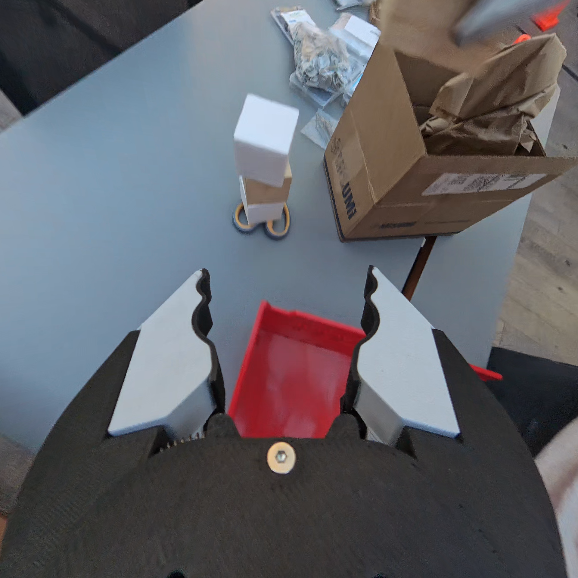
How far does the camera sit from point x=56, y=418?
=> About 25.6 centimeters.
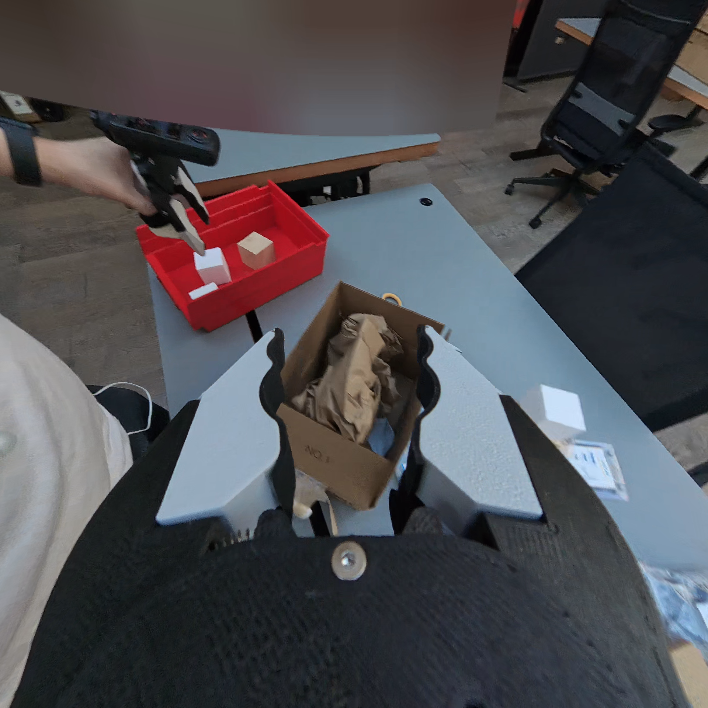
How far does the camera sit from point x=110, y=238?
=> About 168.9 centimeters.
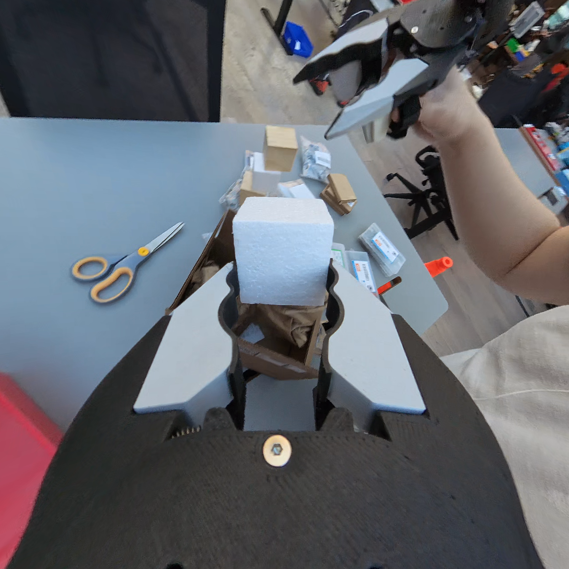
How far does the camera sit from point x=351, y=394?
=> About 6.6 centimeters.
